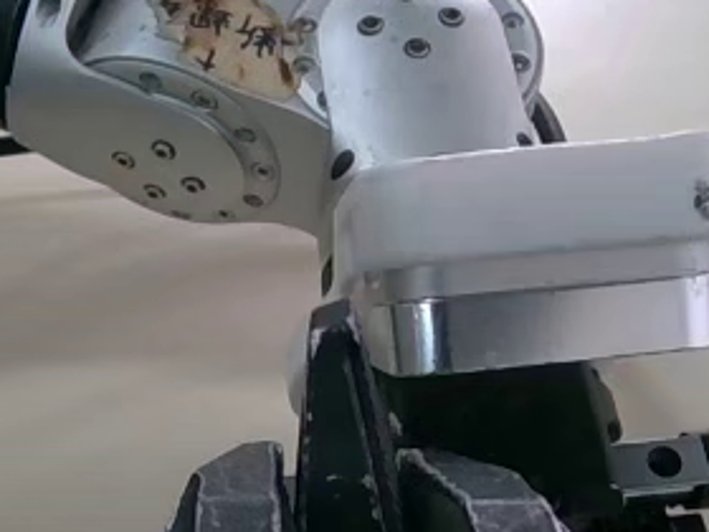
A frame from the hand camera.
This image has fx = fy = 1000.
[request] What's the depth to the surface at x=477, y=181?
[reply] 0.113 metres
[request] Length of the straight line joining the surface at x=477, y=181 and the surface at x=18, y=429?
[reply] 0.161 metres
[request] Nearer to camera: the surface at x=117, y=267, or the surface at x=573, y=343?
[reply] the surface at x=573, y=343
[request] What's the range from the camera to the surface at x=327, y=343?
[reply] 0.099 metres
